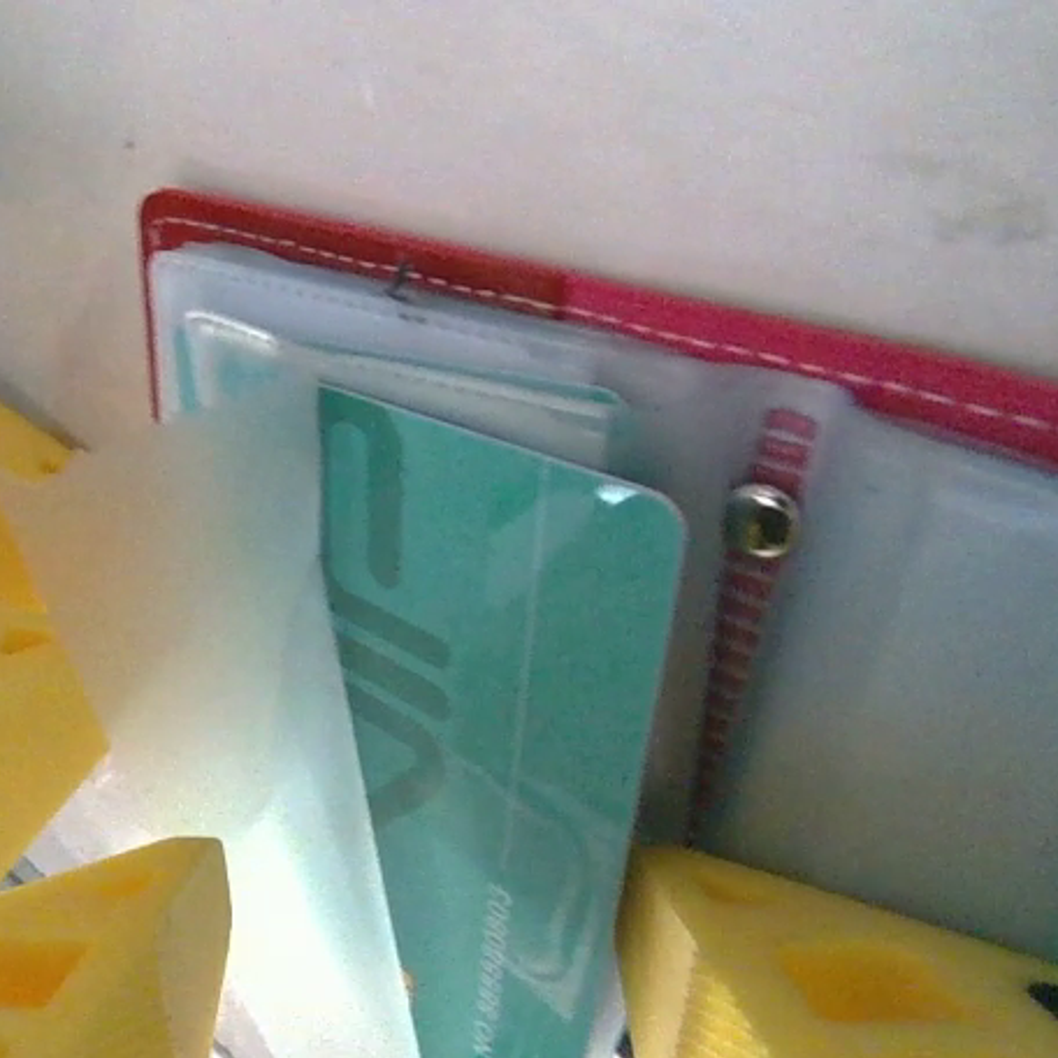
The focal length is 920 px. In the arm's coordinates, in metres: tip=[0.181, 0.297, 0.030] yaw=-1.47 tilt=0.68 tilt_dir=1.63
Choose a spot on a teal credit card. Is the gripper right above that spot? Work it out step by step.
Teal credit card: at (502, 578)
Spot straight below the gripper: (473, 839)
Error right in the image: about 0.001 m
Error up in the image: about 0.033 m
Image right, in the arm's axes = (cos(yaw), sin(yaw)) = (cos(-1.47), sin(-1.47)) = (0.101, -0.995)
Image up, in the arm's axes = (-sin(yaw), cos(yaw)) = (0.995, 0.101)
Move = error right * image right + error up * image up = 0.001 * (0.101, -0.995) + 0.033 * (0.995, 0.101) = (0.033, 0.002) m
New position = tip + move = (0.181, 0.297) + (0.033, 0.002) = (0.214, 0.299) m
Length of the move = sqrt(0.033^2 + 0.002^2) = 0.033 m
Lined up (within 0.02 m)? 0.033 >= 0.02, so no
